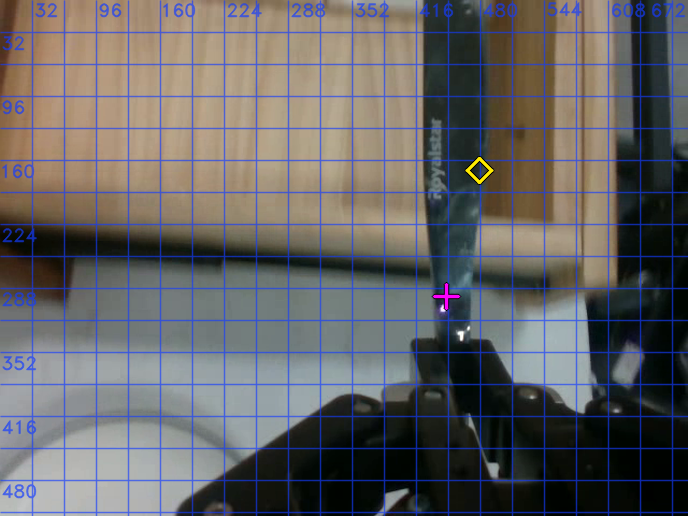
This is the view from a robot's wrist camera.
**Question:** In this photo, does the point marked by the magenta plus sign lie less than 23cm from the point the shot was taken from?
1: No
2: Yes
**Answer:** 2: Yes

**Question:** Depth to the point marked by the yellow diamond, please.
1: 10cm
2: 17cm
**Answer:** 2: 17cm

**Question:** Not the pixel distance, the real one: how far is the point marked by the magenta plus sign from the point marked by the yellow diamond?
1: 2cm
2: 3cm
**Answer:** 2: 3cm

